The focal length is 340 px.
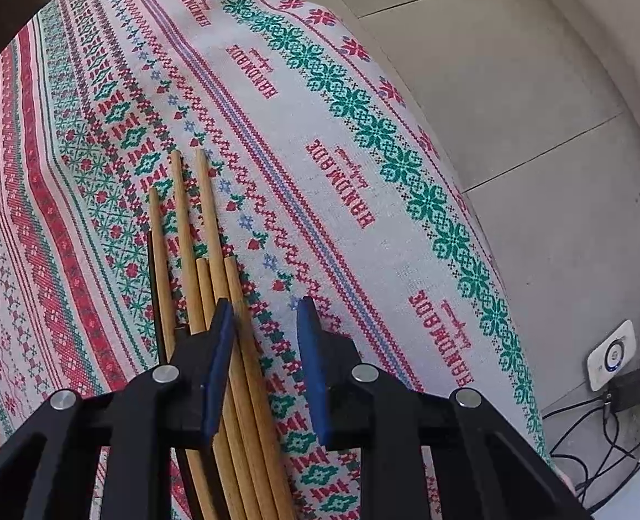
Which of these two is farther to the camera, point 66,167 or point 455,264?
point 66,167

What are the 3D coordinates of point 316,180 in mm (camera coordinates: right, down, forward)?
(-1, -30, 130)

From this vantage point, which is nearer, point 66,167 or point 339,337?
point 339,337

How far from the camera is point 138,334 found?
0.14 metres

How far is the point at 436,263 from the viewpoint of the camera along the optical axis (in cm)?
12.0

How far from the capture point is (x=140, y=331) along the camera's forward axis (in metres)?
0.14

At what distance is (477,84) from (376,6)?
19.5 cm

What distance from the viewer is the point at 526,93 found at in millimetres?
366

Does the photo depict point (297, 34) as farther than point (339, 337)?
Yes

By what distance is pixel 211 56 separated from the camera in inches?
5.55

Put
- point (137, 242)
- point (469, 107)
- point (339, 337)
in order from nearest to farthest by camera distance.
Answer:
point (339, 337) < point (137, 242) < point (469, 107)

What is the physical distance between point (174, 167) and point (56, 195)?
0.08m

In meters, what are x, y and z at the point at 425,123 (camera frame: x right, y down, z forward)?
(0.135, -0.164, 0.385)

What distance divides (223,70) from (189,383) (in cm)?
13.9

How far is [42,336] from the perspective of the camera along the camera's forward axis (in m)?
0.14

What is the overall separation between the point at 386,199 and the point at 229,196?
6.3 centimetres

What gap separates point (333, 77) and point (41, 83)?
8.20 inches

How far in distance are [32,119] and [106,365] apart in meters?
0.17

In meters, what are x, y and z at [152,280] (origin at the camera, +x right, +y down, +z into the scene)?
(-0.072, 0.010, 0.135)

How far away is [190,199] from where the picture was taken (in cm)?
13.7

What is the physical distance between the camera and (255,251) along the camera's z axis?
13.1 cm

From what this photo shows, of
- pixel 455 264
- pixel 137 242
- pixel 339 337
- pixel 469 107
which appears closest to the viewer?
pixel 339 337

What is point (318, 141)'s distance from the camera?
0.429 feet
